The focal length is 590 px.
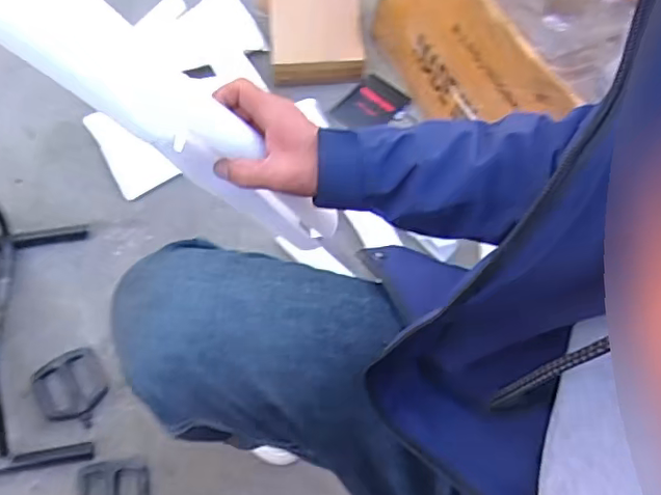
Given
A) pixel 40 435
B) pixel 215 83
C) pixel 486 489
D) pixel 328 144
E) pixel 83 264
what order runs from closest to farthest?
pixel 486 489
pixel 328 144
pixel 40 435
pixel 83 264
pixel 215 83

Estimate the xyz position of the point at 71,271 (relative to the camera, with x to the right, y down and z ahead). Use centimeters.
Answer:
(-42.9, 3.9, 91.4)

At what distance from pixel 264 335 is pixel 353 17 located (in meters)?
0.85

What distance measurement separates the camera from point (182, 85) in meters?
1.00

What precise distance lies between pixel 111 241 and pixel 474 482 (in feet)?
2.45

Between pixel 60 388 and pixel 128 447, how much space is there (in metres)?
0.14

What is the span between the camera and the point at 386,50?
109.7 cm

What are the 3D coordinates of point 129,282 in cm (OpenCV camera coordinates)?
(-15.1, 2.6, 42.2)

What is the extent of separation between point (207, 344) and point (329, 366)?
0.09m

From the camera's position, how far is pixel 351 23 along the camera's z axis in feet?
3.62

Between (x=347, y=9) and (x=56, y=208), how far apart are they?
2.079ft

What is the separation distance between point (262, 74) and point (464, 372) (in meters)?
0.79

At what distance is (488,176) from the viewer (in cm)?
50.7

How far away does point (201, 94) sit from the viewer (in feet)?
3.32

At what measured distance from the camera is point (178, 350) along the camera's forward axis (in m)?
0.39

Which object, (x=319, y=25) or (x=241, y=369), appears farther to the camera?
(x=319, y=25)

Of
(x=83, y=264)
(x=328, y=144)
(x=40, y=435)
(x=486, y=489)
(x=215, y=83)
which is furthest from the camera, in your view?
(x=215, y=83)

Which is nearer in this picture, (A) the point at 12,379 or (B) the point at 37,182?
(A) the point at 12,379

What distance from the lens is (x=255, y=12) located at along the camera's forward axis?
3.600ft

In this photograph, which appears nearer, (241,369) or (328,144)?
(241,369)

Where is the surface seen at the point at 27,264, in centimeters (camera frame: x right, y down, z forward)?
(-49.8, 2.7, 89.6)

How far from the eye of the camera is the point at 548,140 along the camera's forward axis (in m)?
0.50

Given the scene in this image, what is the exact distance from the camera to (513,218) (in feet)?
1.71
